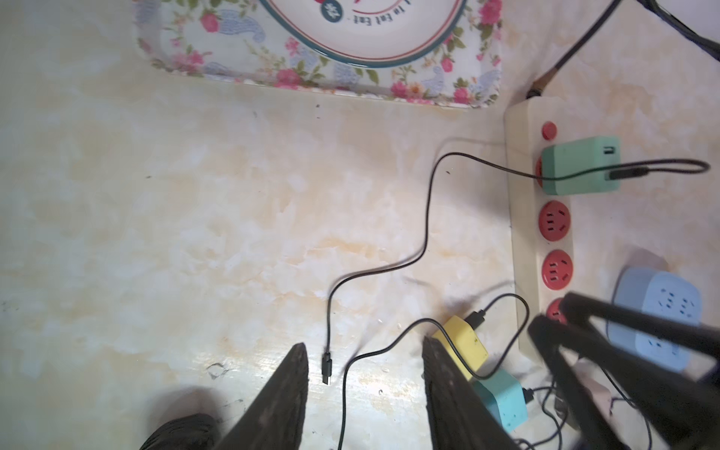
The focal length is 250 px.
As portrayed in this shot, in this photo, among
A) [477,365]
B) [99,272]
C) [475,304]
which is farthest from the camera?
[475,304]

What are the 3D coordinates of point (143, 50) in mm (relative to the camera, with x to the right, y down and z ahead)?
(-149, -106, 170)

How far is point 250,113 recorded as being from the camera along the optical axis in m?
0.203

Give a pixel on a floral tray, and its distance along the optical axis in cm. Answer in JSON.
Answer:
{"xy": [179, 58], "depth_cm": 18.7}

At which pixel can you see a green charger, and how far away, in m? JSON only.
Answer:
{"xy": [580, 165], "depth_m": 0.199}

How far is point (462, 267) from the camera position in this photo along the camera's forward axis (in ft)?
0.833

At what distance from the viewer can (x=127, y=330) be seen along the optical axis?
18.6 centimetres

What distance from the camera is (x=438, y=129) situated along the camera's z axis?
0.802ft

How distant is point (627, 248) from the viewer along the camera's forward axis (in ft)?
1.018

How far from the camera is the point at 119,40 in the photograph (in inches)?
7.11

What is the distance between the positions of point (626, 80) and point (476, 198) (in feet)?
0.828

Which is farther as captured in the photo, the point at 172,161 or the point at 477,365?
the point at 477,365

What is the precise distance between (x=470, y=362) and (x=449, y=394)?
19.4 centimetres

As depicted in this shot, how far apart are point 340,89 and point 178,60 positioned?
0.402 ft

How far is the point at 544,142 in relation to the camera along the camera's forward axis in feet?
0.787

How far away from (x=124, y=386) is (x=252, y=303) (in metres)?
0.102

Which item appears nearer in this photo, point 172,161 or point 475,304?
point 172,161

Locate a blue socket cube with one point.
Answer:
(659, 311)

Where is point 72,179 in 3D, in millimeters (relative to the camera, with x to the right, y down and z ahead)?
(-203, -25, 176)

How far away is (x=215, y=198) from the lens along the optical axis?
198 mm

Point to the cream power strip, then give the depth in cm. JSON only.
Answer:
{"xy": [526, 234], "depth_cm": 24.9}
